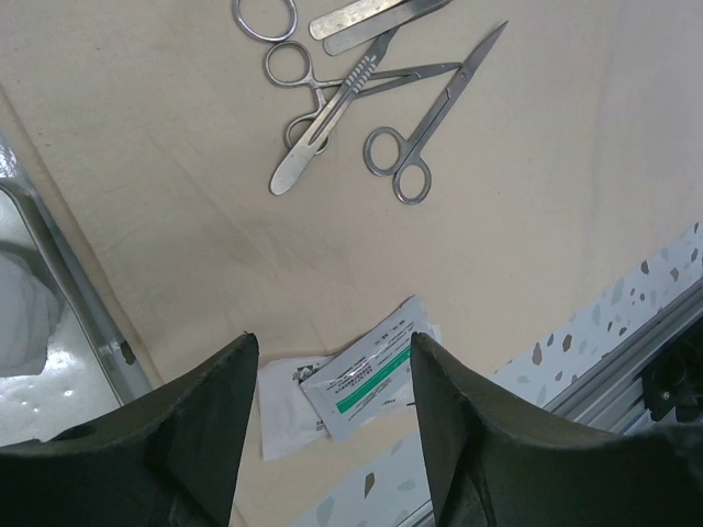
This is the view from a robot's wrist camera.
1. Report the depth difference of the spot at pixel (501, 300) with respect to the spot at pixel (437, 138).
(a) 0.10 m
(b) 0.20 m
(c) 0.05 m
c
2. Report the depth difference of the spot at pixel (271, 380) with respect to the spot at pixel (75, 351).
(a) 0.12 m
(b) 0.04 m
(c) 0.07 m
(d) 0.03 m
b
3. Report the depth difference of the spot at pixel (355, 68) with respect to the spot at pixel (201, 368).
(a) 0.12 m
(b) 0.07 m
a
